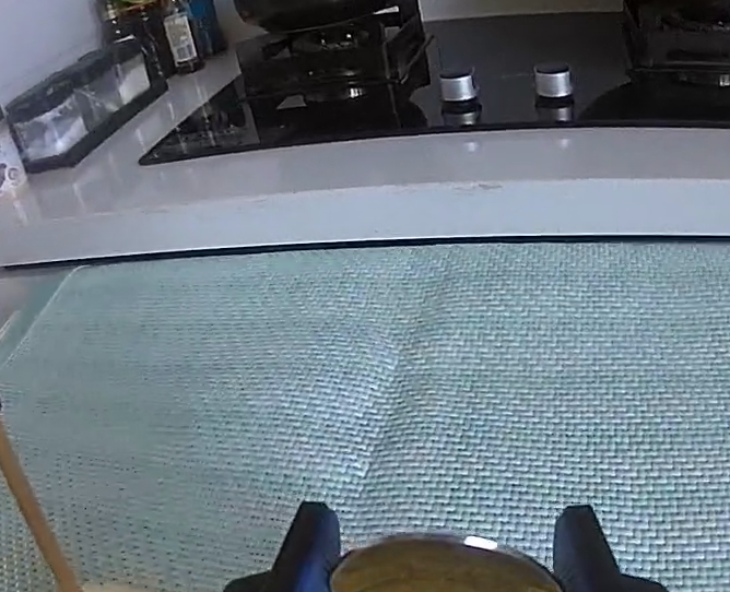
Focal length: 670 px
The point at [696, 470] is how far from the camera (m)?
0.316
The spot at [449, 587] and the point at [680, 24]: which one is nearer to the camera?
spot at [449, 587]
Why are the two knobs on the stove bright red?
They're silver, not red.
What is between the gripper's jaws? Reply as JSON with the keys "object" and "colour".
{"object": "rounded item with a shiny rim", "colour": "yellowish brown"}
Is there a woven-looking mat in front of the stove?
Yes, a pale green mat with a woven texture lies in front of it.
Give me the depth of the point at [674, 61]. [m]
0.600
Could you estimate how far the point at [43, 92] is from the camera (m)?
0.725
